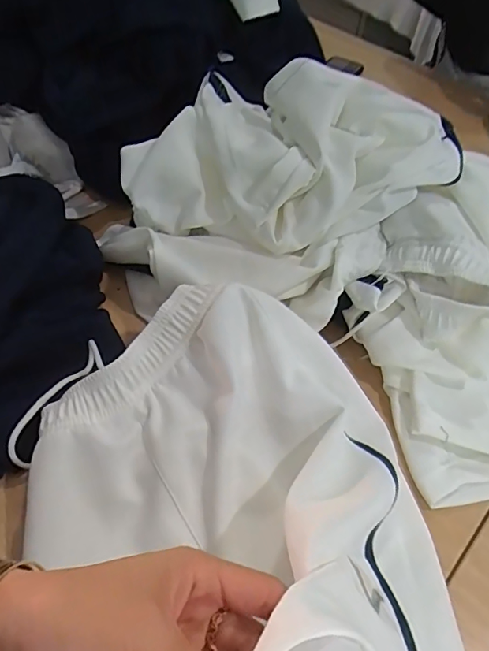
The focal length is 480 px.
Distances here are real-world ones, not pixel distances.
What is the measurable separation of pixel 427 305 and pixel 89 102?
1.570ft

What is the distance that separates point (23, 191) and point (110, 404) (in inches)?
10.98

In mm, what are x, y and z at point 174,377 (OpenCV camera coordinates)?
(-62, 47, 424)

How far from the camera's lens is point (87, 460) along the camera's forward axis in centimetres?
38.0

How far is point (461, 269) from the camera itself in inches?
17.72

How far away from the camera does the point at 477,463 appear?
45.5 cm

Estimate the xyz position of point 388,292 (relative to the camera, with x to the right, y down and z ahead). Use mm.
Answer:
(148, -34, 490)

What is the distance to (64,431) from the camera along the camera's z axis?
383 millimetres

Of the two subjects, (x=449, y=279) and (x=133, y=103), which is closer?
(x=449, y=279)

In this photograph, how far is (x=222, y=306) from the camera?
42.0 cm

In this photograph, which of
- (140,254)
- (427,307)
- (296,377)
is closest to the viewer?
(296,377)

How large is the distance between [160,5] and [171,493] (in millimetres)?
552

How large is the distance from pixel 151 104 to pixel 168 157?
12.5 centimetres

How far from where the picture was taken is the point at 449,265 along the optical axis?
0.462m

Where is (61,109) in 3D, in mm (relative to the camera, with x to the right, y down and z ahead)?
(-247, -291, 642)

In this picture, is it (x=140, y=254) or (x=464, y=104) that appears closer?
(x=140, y=254)

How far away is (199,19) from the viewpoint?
56.3 centimetres

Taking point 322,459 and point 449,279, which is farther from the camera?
point 449,279

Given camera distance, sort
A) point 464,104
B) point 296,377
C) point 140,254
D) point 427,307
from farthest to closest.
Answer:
point 464,104, point 140,254, point 427,307, point 296,377

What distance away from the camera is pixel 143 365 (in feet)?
1.364

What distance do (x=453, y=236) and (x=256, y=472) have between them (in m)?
0.293

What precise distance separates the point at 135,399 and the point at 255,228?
0.209 m

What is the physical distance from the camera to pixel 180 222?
534 mm
